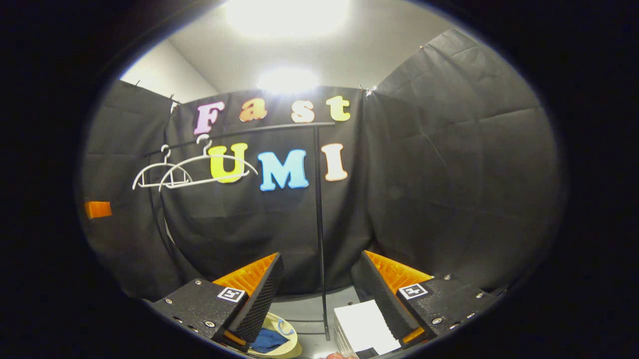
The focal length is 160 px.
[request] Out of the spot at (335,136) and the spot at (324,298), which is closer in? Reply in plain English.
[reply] Measured from the camera, the closer of the spot at (335,136) and the spot at (324,298) is the spot at (324,298).
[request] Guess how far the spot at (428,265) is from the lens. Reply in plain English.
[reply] The estimated depth of the spot at (428,265) from the camera is 550 mm.
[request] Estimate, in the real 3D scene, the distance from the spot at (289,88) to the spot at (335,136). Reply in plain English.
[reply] In the real scene, the spot at (289,88) and the spot at (335,136) are separated by 629 mm, point to point.
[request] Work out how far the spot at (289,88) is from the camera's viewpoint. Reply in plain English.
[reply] Relative to the camera, the spot at (289,88) sits at a depth of 1127 mm.
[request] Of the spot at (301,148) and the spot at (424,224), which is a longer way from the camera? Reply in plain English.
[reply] Between the spot at (301,148) and the spot at (424,224), the one lying at greater depth is the spot at (301,148).
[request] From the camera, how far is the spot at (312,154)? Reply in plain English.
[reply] As far as I can tell, the spot at (312,154) is 1176 mm from the camera.
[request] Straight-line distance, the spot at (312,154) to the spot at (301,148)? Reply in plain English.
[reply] Going straight from the spot at (312,154) to the spot at (301,148) covers 91 mm.
